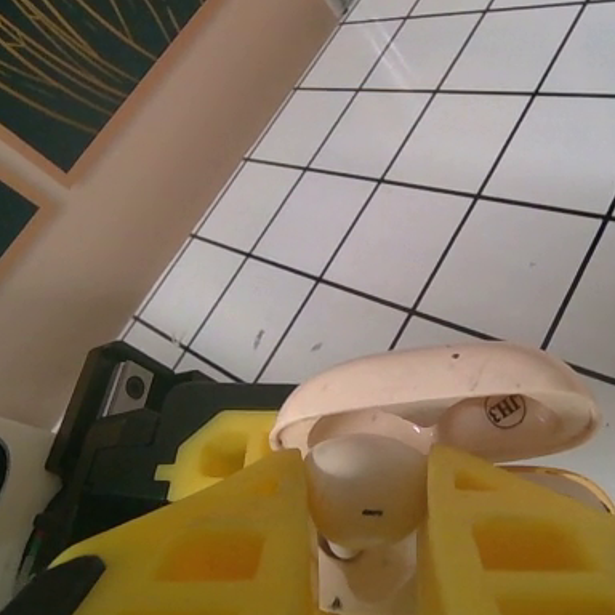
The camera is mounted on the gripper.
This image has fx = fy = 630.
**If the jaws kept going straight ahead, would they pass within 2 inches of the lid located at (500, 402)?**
yes

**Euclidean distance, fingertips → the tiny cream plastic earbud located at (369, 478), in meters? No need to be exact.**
0.01 meters

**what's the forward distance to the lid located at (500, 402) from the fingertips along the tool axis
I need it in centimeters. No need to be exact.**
1 centimeter

